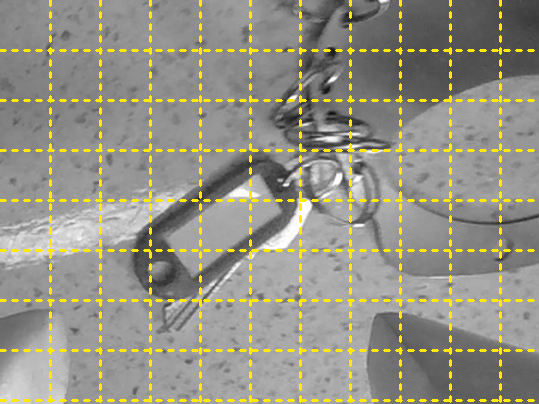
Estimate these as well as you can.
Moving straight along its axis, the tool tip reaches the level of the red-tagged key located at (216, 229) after 6 cm.
